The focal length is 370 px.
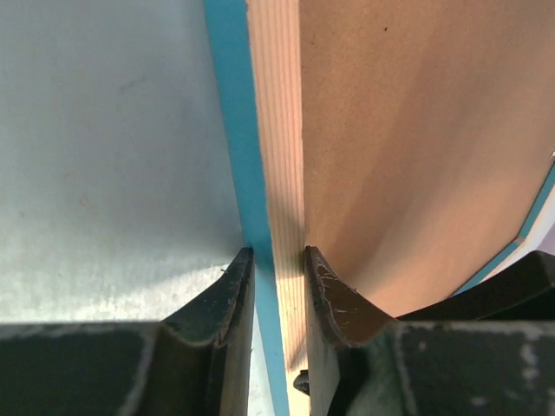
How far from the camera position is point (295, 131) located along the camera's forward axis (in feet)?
0.403

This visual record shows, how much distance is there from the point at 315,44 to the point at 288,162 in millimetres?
38

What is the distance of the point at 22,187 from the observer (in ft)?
0.294

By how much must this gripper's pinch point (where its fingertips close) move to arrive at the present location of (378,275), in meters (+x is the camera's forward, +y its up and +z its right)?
(0.086, -0.024, 0.062)

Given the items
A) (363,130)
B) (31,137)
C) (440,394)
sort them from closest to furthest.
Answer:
(440,394), (31,137), (363,130)

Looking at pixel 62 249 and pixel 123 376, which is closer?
pixel 123 376

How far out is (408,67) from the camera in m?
0.150

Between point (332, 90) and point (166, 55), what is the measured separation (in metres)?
0.060

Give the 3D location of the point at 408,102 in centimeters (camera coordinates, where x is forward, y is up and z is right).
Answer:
(16.3, 4.7, 5.8)

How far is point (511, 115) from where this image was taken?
0.243m

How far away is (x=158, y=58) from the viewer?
0.305 feet

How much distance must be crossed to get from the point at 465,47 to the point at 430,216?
108mm

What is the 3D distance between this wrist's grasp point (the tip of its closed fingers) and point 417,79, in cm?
9.4

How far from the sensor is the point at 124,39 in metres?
0.086

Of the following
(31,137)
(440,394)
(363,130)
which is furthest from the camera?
(363,130)

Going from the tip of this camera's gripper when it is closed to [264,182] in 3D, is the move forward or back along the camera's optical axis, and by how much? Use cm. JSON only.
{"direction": "back", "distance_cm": 2.7}

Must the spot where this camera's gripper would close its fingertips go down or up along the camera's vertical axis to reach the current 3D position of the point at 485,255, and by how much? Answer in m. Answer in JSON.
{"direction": "down", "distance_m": 0.032}

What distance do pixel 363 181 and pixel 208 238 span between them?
0.078 m

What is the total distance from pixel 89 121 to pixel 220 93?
3.6cm

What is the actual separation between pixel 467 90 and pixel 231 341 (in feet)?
0.623

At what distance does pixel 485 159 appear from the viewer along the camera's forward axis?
253 millimetres

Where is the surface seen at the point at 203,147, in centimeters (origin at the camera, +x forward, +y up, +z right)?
(11.4, 1.8, -2.3)

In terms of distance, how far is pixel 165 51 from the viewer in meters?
0.093

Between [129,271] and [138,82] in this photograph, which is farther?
[129,271]

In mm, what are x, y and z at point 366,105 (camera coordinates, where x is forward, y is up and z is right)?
(146, 41, 35)

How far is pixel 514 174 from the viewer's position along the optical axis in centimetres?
31.2

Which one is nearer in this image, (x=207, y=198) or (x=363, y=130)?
(x=207, y=198)
